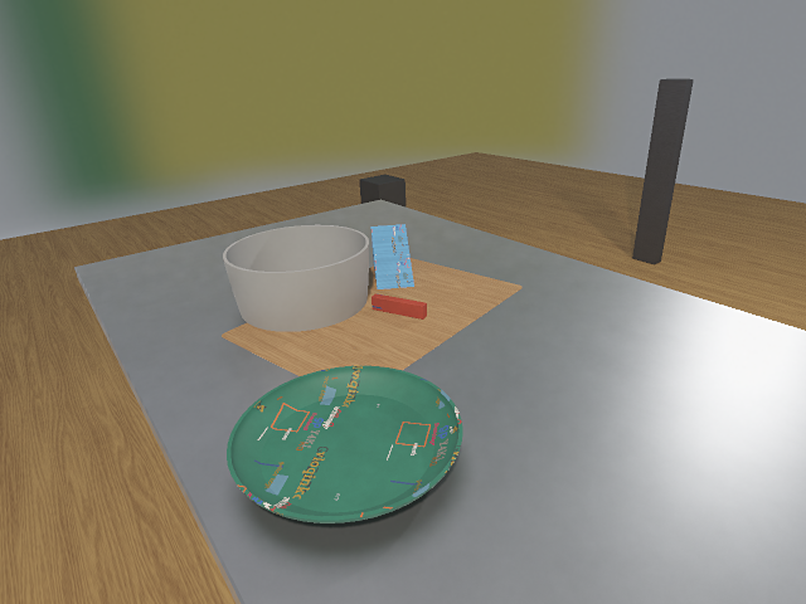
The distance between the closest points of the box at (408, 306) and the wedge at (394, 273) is 6.5 centimeters.
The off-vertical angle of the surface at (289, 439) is 90°.
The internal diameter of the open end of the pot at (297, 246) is 20.9 centimeters.
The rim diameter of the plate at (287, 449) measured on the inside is 21.8 centimeters.
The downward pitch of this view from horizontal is 25°.
